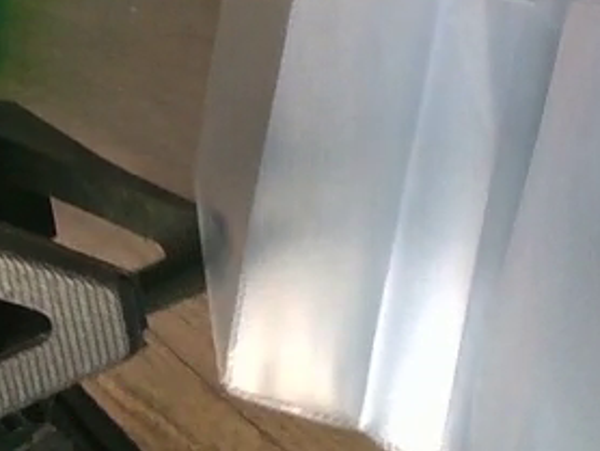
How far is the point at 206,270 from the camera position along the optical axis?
18.3 cm

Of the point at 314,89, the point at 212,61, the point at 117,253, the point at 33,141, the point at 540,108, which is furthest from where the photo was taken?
the point at 117,253

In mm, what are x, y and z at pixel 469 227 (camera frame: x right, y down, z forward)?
(31, 0, 155)

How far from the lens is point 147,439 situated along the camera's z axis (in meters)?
0.30

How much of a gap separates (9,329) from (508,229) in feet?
0.35

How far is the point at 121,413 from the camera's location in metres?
0.32

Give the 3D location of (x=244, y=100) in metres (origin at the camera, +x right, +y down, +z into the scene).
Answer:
(-0.016, -0.036, 0.242)

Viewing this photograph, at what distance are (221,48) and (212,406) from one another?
11.0cm

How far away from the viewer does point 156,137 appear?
11.45 inches

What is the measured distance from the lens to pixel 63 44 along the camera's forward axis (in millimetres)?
357

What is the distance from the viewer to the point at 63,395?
1.199 ft

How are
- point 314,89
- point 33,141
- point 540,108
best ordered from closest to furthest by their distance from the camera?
1. point 540,108
2. point 314,89
3. point 33,141

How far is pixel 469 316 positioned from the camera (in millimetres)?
157

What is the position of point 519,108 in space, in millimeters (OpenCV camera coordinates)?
(39, -21, 146)

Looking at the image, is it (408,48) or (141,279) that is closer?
(408,48)

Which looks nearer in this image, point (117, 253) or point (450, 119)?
point (450, 119)

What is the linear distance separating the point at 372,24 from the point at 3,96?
0.30m

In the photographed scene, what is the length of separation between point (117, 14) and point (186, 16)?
0.05 meters

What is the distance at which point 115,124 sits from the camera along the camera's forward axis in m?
0.32

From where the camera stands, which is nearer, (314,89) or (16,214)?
(314,89)

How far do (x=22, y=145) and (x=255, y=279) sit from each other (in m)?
0.06

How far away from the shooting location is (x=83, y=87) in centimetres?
34.1

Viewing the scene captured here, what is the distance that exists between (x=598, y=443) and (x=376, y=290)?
2.58 inches
